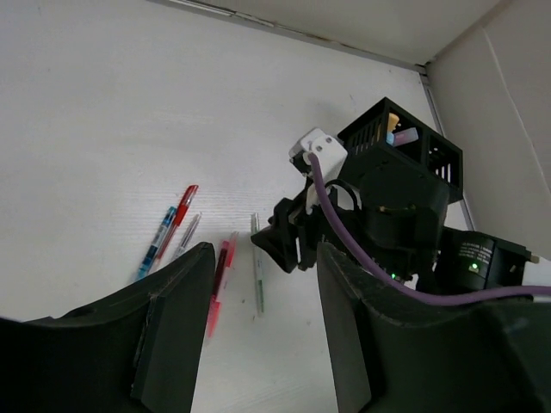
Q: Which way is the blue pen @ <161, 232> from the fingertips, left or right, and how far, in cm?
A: 14.3 cm left.
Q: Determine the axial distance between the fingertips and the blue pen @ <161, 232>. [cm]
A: 17.0 cm.
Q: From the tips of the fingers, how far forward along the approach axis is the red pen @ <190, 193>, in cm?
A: 23.4 cm.
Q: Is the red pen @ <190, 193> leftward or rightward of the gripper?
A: Left.
